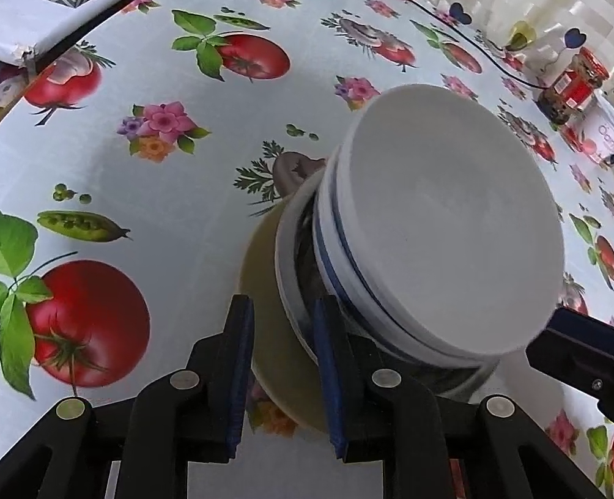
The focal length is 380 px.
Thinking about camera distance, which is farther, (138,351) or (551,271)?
(138,351)

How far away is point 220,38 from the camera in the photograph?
28.9 centimetres

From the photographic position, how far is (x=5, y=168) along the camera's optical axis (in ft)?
0.565

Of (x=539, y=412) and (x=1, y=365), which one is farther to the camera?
(x=539, y=412)

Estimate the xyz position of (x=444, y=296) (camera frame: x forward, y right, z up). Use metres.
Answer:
(0.118, 0.045, -0.016)

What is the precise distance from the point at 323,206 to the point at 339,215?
0.013 metres

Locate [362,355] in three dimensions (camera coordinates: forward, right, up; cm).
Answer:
(9.2, 1.4, -2.7)

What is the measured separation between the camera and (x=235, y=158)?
0.774 feet

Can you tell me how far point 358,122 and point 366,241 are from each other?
4.1cm

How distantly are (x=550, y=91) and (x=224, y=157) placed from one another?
0.546 m

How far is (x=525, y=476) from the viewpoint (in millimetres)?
50

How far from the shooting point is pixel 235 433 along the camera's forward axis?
0.074m

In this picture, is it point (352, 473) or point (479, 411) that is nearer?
point (479, 411)

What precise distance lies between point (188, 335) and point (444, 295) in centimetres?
12.4

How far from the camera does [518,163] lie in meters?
0.149

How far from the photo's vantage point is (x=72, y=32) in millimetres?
256

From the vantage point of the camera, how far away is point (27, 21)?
22.5cm
